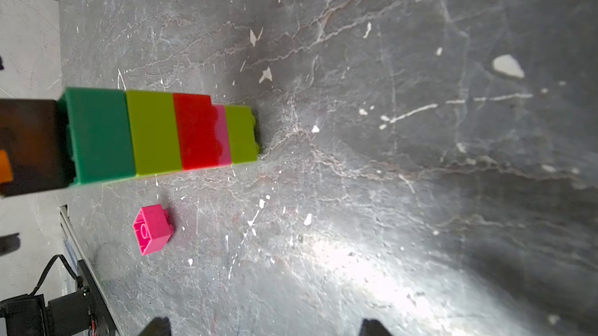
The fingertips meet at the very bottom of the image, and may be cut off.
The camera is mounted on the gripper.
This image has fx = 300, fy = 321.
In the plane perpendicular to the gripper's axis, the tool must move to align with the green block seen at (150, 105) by 0.050 m to the left and 0.053 m up.
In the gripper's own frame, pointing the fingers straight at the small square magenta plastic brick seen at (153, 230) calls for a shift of 0.105 m to the left and 0.080 m down.
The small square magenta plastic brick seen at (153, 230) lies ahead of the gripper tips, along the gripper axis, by 0.148 m.
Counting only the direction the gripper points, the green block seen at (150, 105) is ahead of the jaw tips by 0.055 m.
